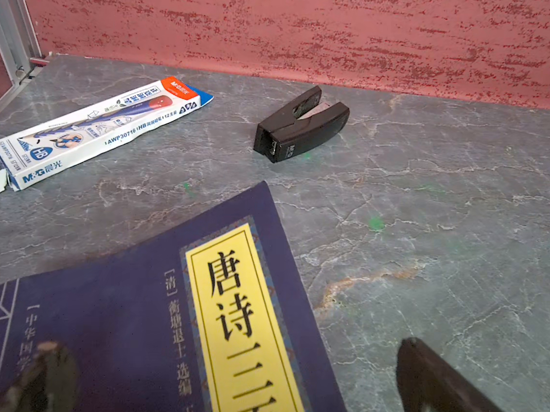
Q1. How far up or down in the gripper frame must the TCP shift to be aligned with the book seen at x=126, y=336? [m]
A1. The up/down move of the end effector in its own frame that lines it up with the book seen at x=126, y=336 is 0.024 meters down.

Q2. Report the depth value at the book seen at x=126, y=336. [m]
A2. The book seen at x=126, y=336 appears at a camera distance of 0.128 meters.

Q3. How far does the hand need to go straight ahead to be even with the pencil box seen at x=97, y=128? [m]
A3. The remaining forward travel before the fingers are even with the pencil box seen at x=97, y=128 is 0.217 meters.

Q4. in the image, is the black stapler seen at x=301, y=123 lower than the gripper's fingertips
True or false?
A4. False.

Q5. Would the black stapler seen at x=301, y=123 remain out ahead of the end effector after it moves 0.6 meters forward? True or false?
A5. false

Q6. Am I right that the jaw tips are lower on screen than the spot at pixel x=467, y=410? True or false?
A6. False.

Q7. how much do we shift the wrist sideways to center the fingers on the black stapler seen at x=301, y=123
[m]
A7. The lateral shift required before the jaws line up with the black stapler seen at x=301, y=123 is 0.062 meters right.

